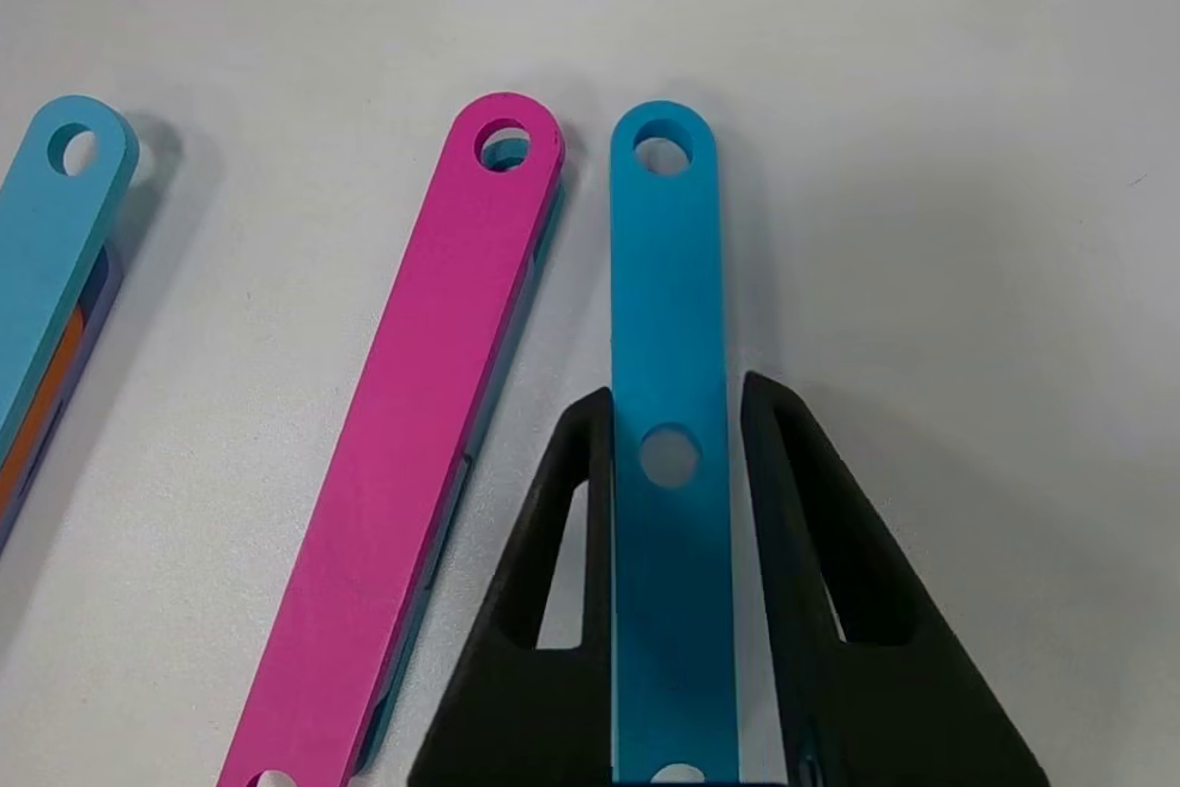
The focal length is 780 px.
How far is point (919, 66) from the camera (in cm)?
13.6
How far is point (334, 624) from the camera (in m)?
0.126
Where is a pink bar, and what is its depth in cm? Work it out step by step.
Location: (336, 636)
Edges: (334, 455), (444, 494)
Size in the image = √((444 − 334)² + (494 − 455)²) = 117 px
Physical size ≈ 2.0 cm
Depth = focal length × physical size ÷ size in the image = 780 × 2.0 ÷ 117 = 13.3 cm
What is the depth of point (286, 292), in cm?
14.3
